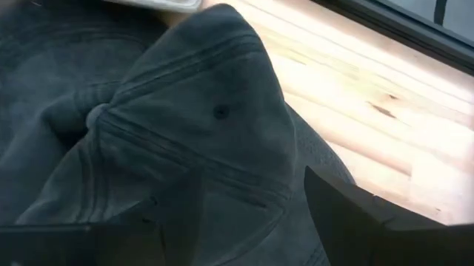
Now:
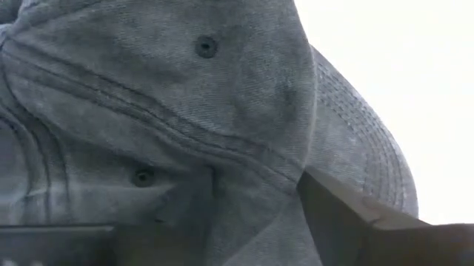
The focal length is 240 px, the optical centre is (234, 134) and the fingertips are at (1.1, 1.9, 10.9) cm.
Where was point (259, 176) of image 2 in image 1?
[265, 199]
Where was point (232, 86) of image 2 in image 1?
[240, 139]
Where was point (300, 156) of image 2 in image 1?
[290, 182]
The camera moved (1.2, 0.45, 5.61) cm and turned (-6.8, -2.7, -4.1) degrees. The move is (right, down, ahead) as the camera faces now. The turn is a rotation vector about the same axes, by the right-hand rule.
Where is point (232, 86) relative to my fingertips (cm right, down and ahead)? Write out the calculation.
In image 1: (240, 139)
Lens distortion: small
With the camera's turn undone = (240, 139) rotated by (6.8, 2.7, 4.1) degrees = (252, 111)
Disparity in y = 111 − 86 = 25 px
Pixels from centre = 111 − 134 = -23 px
Depth = (focal length × move down − pixels from centre × move ahead) ÷ disparity = (240 × 0.45 − (-23) × 5.61) ÷ 25 = (108 − (-129.03)) ÷ 25 = 237.03 ÷ 25 = 9.5 cm
Right of the camera = (x − centre x) × depth ÷ focal length = (232 − 234) × 9.5 ÷ 240 = -0.1 cm
Down from the camera = (y − centre y) × depth ÷ focal length = (86 − 134) × 9.5 ÷ 240 = -1.9 cm
Offset = (right, down, depth) − fingertips = (-0.1, -1.9, 9.5) − (1.1, 1.9, 10.9) = (-1.2, -3.8, -1.4) cm
Is that point where the fingertips would close? no
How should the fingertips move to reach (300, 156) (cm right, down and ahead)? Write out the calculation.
In image 1: (290, 182)
Lens distortion: small
With the camera's turn undone = (290, 182) rotated by (6.8, 2.7, 4.1) degrees = (298, 158)
Disparity in x = 298 − 300 = -2 px, too small to triangulate
Estimated depth ≈ 9.5 cm
Right of the camera = (x − centre x) × depth ÷ focal length = (300 − 234) × 9.5 ÷ 240 = 2.6 cm
Down from the camera = (y − centre y) × depth ÷ focal length = (156 − 134) × 9.5 ÷ 240 = 0.9 cm
Offset = (right, down, depth) − fingertips = (2.6, 0.9, 9.5) − (1.1, 1.9, 10.9) = (1.5, -1.0, -1.4) cm
Is that point where the fingertips would close? maybe
